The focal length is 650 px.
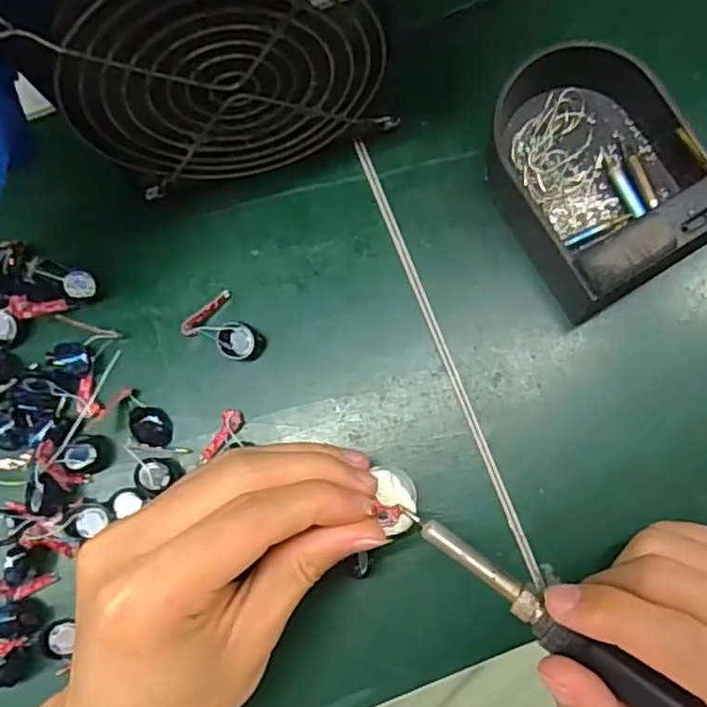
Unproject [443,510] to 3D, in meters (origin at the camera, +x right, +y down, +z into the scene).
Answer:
(0.040, 0.068, 0.271)

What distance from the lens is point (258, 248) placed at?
305 millimetres

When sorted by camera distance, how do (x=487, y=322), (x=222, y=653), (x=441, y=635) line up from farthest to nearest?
(x=487, y=322)
(x=441, y=635)
(x=222, y=653)

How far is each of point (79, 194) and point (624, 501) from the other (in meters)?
0.283

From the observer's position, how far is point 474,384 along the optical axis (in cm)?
28.1

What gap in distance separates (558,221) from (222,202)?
15.2 centimetres

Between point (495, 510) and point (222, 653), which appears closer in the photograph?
point (222, 653)

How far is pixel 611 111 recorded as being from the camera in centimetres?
29.1

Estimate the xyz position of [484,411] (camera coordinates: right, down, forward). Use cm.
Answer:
(5.9, 2.6, 27.8)

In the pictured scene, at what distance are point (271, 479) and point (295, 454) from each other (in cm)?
1.5

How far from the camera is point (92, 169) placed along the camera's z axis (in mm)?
327

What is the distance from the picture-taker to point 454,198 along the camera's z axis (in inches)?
11.72

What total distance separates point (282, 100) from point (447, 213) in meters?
0.082

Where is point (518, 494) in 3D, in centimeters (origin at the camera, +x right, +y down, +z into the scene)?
(7.2, 6.1, 26.7)

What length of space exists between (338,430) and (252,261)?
0.281 ft

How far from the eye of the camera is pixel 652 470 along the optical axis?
0.268 metres

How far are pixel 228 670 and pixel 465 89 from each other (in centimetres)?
26.3

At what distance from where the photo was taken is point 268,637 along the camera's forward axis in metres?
0.222

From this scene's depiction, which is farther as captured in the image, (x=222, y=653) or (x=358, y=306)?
(x=358, y=306)

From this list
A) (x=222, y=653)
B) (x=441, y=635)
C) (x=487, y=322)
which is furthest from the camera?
(x=487, y=322)

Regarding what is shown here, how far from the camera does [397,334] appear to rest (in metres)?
0.289

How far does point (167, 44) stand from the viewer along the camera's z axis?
230 millimetres

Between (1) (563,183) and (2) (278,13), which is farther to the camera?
(1) (563,183)
